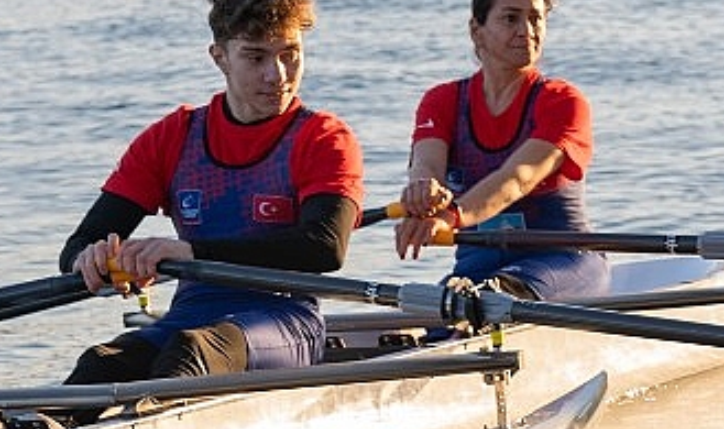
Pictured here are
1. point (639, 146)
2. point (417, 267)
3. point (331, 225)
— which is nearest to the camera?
point (331, 225)

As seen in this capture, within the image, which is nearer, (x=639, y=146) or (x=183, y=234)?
(x=183, y=234)

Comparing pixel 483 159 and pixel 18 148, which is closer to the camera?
pixel 483 159

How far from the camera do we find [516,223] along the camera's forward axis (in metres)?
18.3

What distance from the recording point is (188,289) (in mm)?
15924

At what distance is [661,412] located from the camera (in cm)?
1914

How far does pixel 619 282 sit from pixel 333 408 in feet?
15.7

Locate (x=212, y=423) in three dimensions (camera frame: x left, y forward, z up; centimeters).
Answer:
(44, 1549, -62)

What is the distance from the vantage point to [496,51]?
1801 centimetres

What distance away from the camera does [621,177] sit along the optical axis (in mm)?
27674

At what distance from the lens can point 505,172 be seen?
17726 millimetres

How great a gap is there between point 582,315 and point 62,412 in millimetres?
1792

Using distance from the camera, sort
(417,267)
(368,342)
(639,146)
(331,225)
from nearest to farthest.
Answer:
1. (331,225)
2. (368,342)
3. (417,267)
4. (639,146)

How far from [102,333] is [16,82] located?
13098 mm

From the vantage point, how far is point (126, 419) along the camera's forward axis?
49.0ft

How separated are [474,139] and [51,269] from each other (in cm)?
554

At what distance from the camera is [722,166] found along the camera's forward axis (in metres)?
28.4

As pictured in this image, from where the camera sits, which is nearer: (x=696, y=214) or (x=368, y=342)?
(x=368, y=342)

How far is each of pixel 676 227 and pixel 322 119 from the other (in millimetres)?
10153

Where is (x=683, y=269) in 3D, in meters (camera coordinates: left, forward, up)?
(-1.30, 21.11, -0.22)

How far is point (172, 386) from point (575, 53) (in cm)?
2153

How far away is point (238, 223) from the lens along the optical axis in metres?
15.6

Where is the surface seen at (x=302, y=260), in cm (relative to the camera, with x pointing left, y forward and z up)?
(17, 1512, -13)
